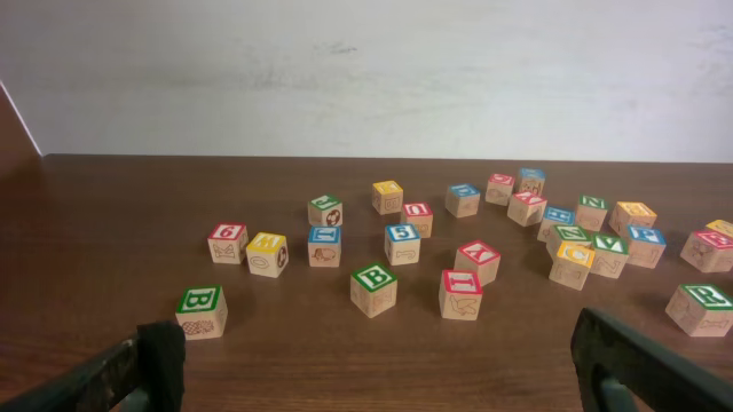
Lateral offset, tool tip to the green-edged cube near (202, 313)? Report lengths in inches.
I'd say 5.0 inches to the left.

What is the distance between the camera and the green-edged cube near (202, 313)? Report lengths in inches.
Roughly 11.2 inches.

